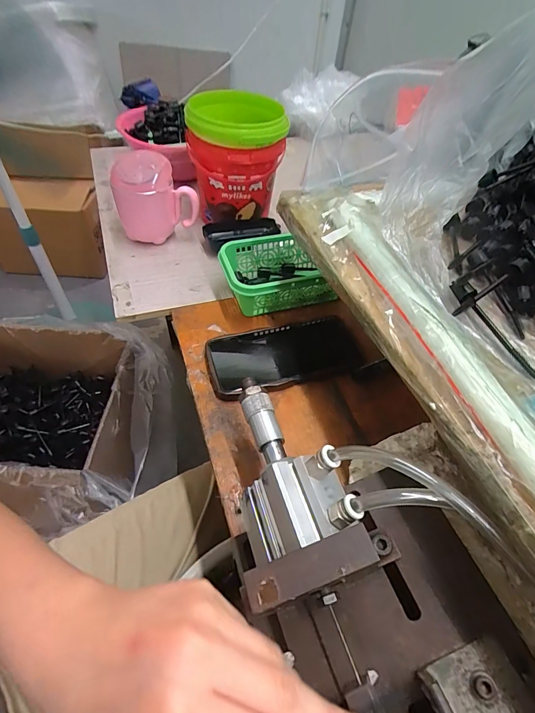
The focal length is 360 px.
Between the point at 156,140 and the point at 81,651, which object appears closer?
the point at 81,651

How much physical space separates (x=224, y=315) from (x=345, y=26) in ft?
4.903

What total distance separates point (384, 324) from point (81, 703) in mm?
252

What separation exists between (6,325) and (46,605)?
2.444 ft

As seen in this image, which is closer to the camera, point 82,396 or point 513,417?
point 513,417

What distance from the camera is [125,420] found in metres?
0.696

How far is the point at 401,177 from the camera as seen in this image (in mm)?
254

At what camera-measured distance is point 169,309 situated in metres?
0.451

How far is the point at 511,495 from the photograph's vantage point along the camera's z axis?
0.180 metres

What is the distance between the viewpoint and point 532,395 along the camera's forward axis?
225mm

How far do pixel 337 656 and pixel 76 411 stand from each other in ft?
2.458

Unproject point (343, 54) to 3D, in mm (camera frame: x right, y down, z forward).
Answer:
(289, -1153, 1392)

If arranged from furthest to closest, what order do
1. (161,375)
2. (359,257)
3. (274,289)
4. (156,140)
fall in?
(161,375) > (156,140) > (274,289) > (359,257)

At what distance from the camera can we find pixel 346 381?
39.0 cm

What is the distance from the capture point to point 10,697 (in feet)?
0.975

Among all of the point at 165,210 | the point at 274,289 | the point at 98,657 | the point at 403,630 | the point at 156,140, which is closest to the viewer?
the point at 98,657

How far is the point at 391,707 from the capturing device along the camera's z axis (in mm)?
204

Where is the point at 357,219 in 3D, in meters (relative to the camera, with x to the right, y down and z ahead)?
(0.079, -0.120, 0.319)

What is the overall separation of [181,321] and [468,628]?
14.62 inches

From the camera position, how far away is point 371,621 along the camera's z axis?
227 mm

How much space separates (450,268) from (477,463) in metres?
0.162

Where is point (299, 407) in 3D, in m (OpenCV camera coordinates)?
(0.033, 0.052, 0.372)

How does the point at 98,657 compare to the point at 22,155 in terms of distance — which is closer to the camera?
the point at 98,657
